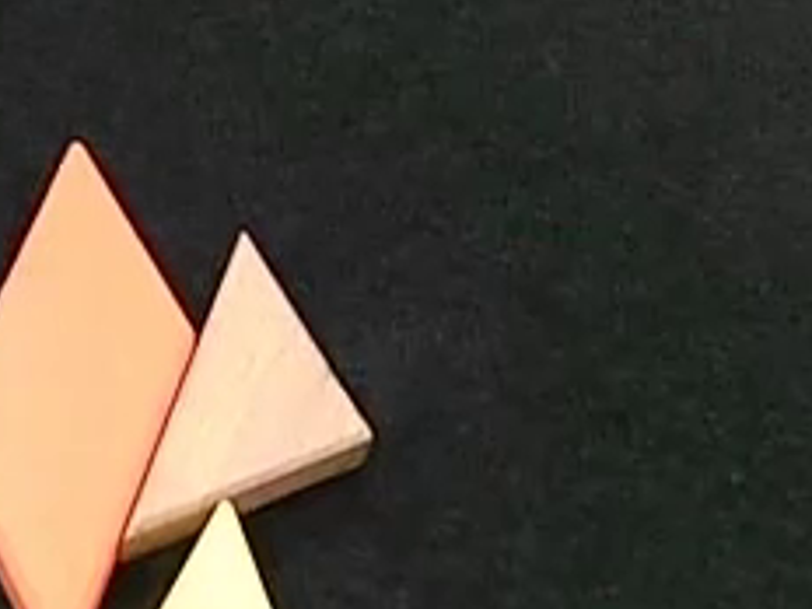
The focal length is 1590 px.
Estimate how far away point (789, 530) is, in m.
0.205
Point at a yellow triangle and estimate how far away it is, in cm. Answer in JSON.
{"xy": [215, 603], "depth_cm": 17.7}
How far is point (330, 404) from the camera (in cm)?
19.2
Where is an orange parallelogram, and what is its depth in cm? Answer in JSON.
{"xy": [64, 404], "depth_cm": 18.7}
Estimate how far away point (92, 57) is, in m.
0.219
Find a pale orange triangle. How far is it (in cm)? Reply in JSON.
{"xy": [250, 418], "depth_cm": 18.9}
